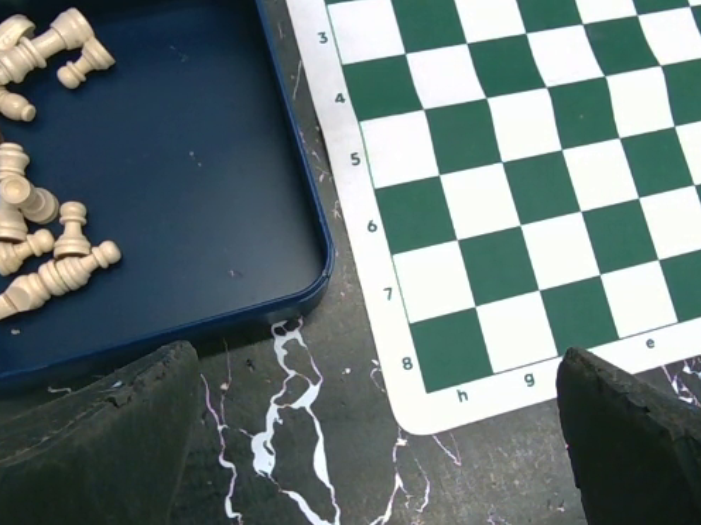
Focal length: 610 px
Need to know the nearer one: the spot at pixel (250, 467) or the spot at pixel (674, 160).
=> The spot at pixel (250, 467).
The spot at pixel (605, 266) — depth in millimetres?
=> 330 millimeters.
Estimate the distance that separates the spot at pixel (424, 52) and the spot at pixel (36, 9). Measure in millimetres.
=> 202 millimeters.
Would you say the spot at pixel (424, 52) or the spot at pixel (478, 493) is farther from the camera?
=> The spot at pixel (424, 52).
please estimate depth for the spot at pixel (36, 9)
Measure in millimetres.
=> 318 millimeters.
What is the Euclidean distance between the spot at pixel (674, 160) and the spot at pixel (478, 493) in millimetres?
=> 221 millimeters.
What's the distance from my viewpoint to the spot at pixel (452, 67) in millimetres?
=> 346 millimeters.
